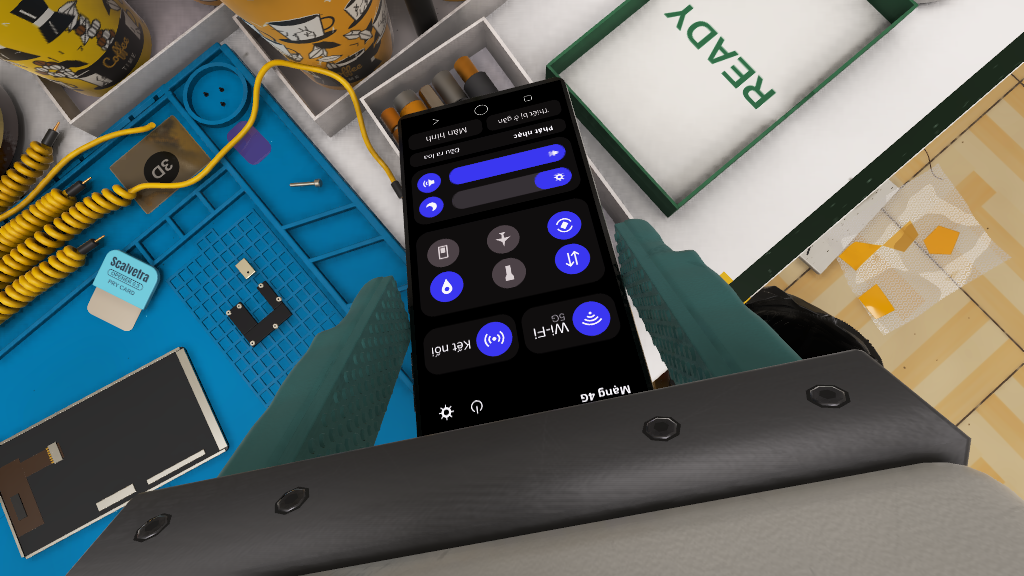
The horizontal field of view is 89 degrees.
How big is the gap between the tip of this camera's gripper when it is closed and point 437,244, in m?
0.035

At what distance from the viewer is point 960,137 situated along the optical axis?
1.059m

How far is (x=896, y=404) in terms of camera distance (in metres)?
0.061

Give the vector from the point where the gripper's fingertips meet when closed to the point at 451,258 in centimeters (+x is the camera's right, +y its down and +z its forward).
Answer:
(-2.2, -0.8, 1.2)

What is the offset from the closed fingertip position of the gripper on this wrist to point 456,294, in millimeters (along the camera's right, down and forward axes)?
(-19, 5, 4)

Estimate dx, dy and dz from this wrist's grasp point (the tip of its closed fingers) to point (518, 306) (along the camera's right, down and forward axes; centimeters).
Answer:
(0.3, 0.9, -0.2)

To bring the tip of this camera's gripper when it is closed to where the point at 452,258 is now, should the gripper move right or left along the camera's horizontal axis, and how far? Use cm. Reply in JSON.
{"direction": "left", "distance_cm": 2.2}

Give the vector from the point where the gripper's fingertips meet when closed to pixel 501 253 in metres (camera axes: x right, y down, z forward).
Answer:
(-0.003, -0.010, 0.009)

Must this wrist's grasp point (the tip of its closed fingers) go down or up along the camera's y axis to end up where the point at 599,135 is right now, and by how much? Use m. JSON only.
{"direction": "up", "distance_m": 0.085}

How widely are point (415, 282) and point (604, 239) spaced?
0.072 m

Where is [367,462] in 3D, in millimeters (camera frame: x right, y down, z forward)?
(-21, 25, 75)

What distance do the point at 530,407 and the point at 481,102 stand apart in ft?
0.455

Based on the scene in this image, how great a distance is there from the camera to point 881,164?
302 millimetres

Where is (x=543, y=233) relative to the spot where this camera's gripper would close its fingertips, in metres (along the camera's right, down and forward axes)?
(0.013, -0.018, 0.010)

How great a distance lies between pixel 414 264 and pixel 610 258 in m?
0.073

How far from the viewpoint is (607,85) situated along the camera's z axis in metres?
0.312

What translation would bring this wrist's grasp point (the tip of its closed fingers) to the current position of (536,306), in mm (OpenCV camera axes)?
(9, 9, -3)

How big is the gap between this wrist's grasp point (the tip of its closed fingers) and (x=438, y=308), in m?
0.028

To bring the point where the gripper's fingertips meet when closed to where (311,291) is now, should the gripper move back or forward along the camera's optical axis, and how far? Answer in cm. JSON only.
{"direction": "forward", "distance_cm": 11.7}

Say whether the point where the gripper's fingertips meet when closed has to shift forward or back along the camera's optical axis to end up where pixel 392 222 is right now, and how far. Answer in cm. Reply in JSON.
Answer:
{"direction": "forward", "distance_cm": 12.4}
